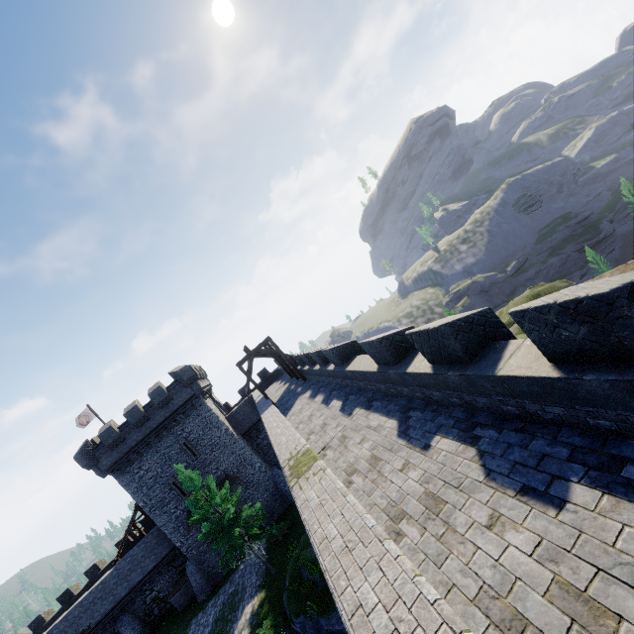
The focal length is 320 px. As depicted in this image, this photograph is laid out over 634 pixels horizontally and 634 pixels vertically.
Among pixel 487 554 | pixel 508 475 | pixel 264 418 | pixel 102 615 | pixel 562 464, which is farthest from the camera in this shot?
pixel 102 615

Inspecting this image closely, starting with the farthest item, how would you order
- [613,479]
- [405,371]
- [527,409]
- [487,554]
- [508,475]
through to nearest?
[405,371]
[527,409]
[508,475]
[487,554]
[613,479]

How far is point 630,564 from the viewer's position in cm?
309

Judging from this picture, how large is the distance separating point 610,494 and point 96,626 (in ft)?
143

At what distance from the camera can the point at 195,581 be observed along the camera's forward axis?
28.1 m

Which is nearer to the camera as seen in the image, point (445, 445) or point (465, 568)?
point (465, 568)

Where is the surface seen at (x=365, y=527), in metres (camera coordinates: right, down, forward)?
(0.69, 3.04, 4.58)

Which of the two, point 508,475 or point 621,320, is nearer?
point 621,320

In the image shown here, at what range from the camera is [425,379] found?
7555 mm

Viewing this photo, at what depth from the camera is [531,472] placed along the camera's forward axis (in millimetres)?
4637

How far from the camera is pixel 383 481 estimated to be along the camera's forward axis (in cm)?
697

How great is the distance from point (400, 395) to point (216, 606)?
27.9m

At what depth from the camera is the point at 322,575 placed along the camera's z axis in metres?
15.1

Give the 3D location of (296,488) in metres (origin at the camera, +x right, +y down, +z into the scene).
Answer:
(-0.46, 3.91, 7.22)

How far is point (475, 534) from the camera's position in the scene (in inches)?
175

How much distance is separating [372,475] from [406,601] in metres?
4.31

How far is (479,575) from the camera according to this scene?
13.1ft

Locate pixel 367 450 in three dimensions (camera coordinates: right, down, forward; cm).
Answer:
(136, 363, 863)

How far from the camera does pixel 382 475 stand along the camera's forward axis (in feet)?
23.6

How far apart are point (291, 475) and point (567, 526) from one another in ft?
19.2

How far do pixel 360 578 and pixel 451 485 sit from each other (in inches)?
95.4

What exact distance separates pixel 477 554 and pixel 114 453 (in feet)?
107

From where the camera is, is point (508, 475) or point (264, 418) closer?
point (508, 475)
